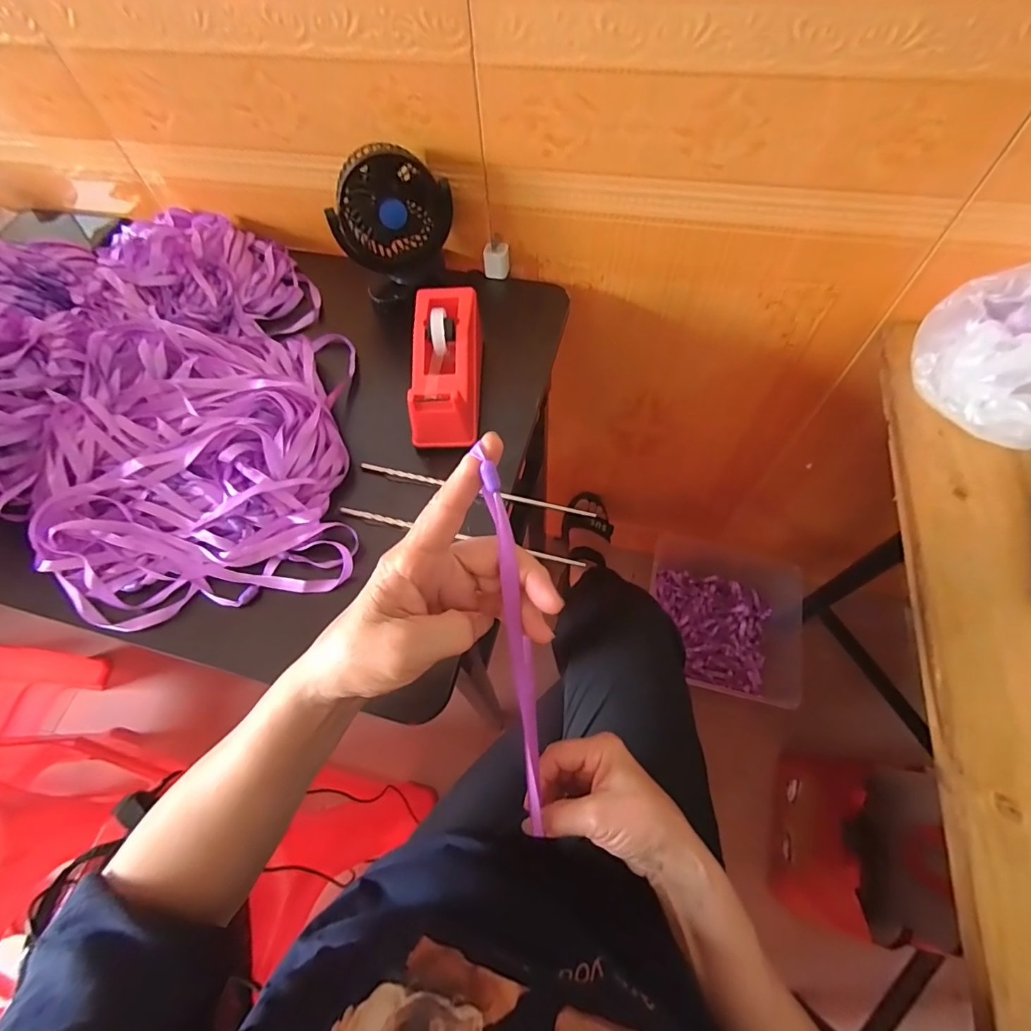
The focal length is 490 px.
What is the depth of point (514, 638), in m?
0.297
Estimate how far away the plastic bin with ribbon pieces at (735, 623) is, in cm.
105.8
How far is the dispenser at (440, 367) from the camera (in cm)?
47.3
